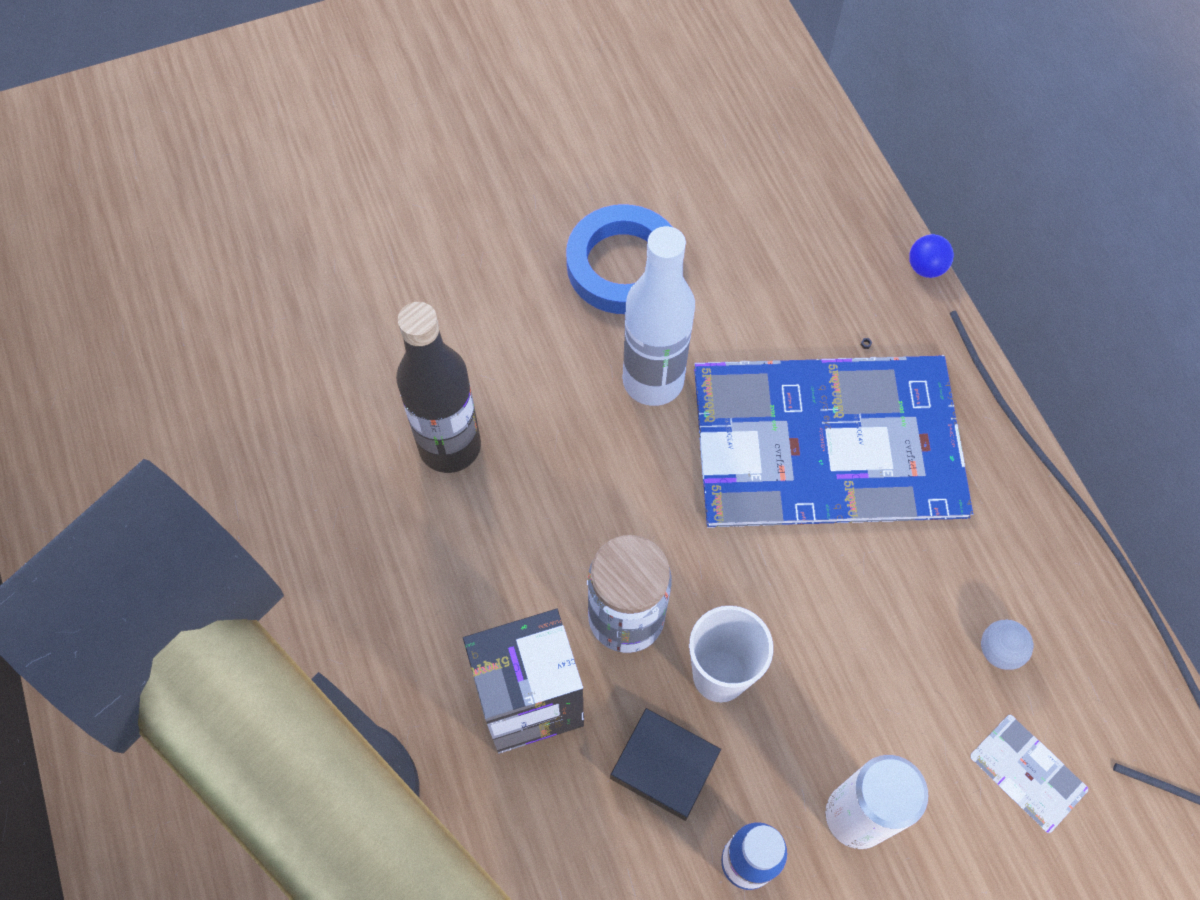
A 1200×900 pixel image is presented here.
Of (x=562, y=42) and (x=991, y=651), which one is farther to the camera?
(x=562, y=42)

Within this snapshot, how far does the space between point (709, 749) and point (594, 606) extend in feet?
0.51

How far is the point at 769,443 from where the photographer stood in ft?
3.71

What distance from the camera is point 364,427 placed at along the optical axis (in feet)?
3.76

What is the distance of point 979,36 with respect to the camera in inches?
56.84

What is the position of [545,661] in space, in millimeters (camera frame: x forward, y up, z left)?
(910, -160, 41)

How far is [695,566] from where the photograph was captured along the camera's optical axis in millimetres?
1090

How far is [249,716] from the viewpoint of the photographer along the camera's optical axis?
0.48 metres

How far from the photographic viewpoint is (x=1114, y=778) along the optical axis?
1.01 meters

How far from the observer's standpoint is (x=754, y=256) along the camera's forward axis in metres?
1.23

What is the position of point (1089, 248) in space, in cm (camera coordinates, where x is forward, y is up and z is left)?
(137.8, 23.1, -56.2)

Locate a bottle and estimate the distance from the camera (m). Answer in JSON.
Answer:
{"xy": [436, 393], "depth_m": 0.992}

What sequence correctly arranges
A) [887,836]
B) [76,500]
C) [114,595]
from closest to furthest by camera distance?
[114,595]
[887,836]
[76,500]

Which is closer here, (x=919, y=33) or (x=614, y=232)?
(x=614, y=232)

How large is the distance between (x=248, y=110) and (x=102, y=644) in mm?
971

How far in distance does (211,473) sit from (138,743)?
25.2 cm

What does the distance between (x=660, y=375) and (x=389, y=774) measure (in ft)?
2.13

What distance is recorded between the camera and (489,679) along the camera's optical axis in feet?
2.97
